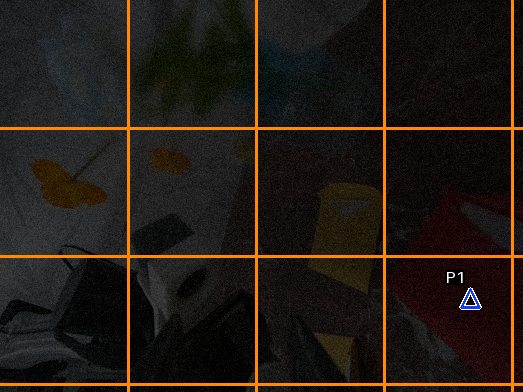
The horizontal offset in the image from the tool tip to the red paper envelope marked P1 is 7.7 inches right.
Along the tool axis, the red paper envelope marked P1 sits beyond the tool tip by 2.6 inches.
